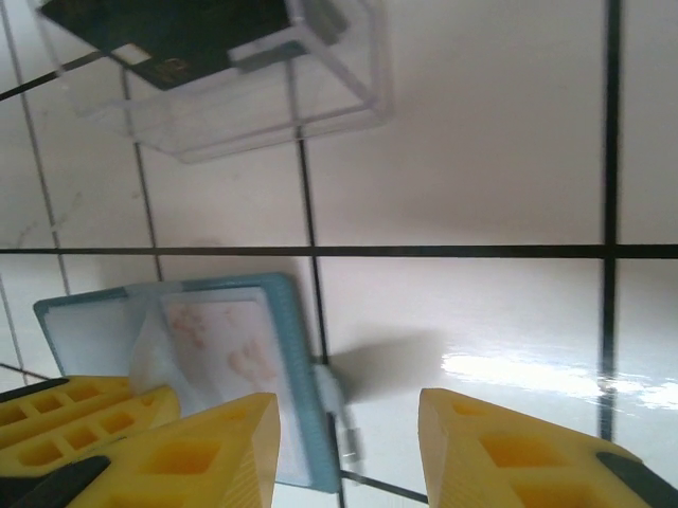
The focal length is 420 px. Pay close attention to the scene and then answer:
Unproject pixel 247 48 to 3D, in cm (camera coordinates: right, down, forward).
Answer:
(-2.4, -5.4, 10.7)

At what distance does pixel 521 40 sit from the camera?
0.379 feet

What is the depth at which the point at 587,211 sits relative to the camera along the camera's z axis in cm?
11.6

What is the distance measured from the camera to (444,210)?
13.7 cm

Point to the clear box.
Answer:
(265, 90)

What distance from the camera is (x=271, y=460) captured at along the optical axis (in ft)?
0.277

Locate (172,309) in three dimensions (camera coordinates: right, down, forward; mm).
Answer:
(-82, 25, 204)

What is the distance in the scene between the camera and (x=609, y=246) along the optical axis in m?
0.115

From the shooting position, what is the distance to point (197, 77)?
163 millimetres

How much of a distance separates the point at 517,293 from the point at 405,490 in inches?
3.79

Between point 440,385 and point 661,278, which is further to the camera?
point 440,385

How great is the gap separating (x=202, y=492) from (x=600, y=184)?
11.8 centimetres

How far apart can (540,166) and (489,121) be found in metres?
0.020

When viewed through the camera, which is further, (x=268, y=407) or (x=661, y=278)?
(x=661, y=278)

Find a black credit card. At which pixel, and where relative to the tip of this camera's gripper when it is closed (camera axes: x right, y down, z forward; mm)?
(180,32), offset (-54, -108, 42)

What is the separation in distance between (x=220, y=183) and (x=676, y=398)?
176 mm

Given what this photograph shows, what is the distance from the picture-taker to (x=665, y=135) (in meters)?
0.104

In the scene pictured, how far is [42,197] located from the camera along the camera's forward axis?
265 mm

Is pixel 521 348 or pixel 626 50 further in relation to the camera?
pixel 521 348
